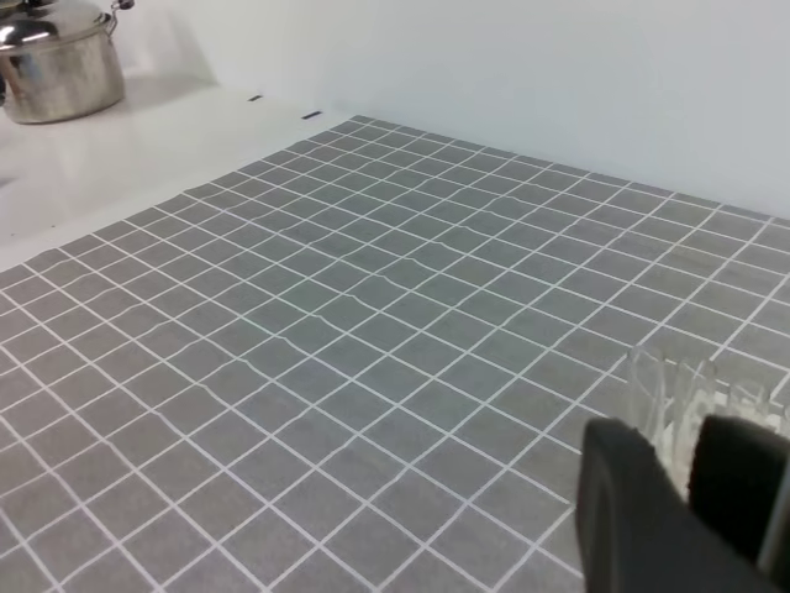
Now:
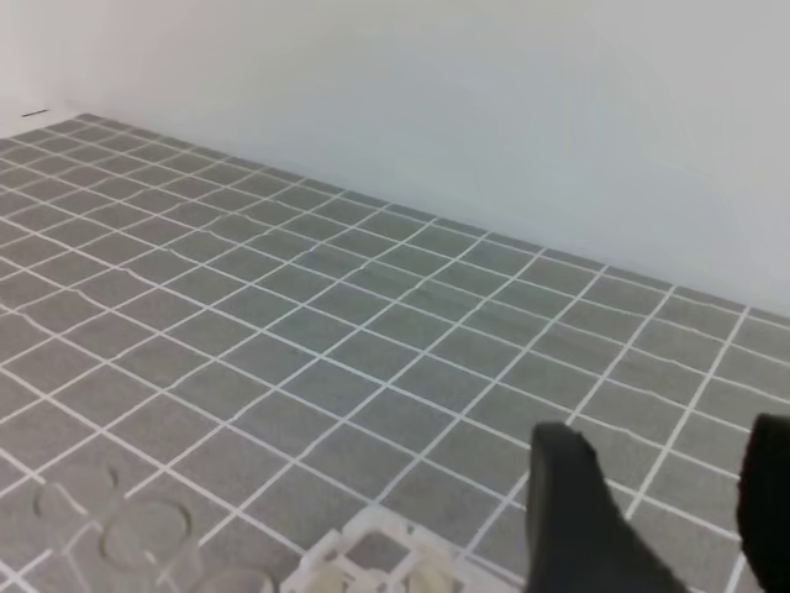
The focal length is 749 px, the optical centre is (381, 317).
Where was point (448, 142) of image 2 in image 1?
[688, 131]
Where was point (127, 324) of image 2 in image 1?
[455, 282]
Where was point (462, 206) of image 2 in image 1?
[697, 183]
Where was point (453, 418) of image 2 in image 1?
[718, 348]
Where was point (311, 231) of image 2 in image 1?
[570, 208]
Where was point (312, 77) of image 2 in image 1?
[566, 81]
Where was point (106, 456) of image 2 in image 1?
[476, 368]
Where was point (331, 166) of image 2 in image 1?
[577, 152]
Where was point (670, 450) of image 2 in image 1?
out of view
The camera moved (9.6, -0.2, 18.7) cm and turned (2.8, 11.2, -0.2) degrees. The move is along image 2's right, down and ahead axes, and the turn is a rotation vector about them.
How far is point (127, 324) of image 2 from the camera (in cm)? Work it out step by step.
Same point in image 1: (455, 282)
Lens distortion: small
With the camera's turn undone = (455, 282) rotated by (-2.8, -11.2, 0.2) degrees = (308, 319)
Parallax in x = 308 - 127 = 181 px
Pixels from centre = 308 - 381 = -73 px
Depth = (focal length · move right - pixels from centre · move ahead) / parallax = (749 · 9.6 - (-73) · 18.7) / 181 = (7190.4 - (-1365.1)) / 181 = 8555.5 / 181 = 47.3 cm
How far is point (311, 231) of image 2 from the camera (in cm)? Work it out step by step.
Same point in image 1: (570, 208)
Lens distortion: small
With the camera's turn undone = (570, 208) rotated by (-2.8, -11.2, 0.2) degrees = (419, 248)
Parallax in x = 419 - 311 = 108 px
Pixels from centre = 419 - 381 = 38 px
Depth = (focal length · move right - pixels from centre · move ahead) / parallax = (749 · 9.6 - 38 · 18.7) / 108 = (7190.4 - 710.6) / 108 = 6479.8 / 108 = 60.0 cm
